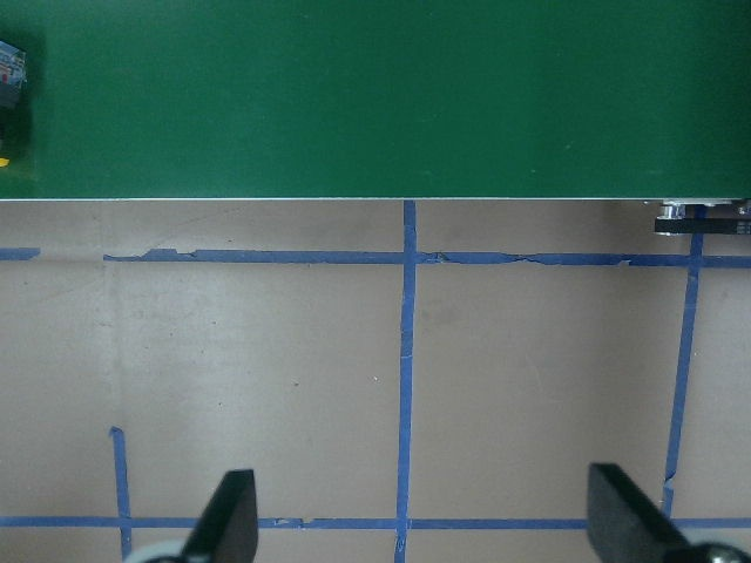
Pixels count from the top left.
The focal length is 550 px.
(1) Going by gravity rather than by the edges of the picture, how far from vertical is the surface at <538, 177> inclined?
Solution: approximately 86 degrees
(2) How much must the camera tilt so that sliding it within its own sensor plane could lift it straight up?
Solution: approximately 81 degrees
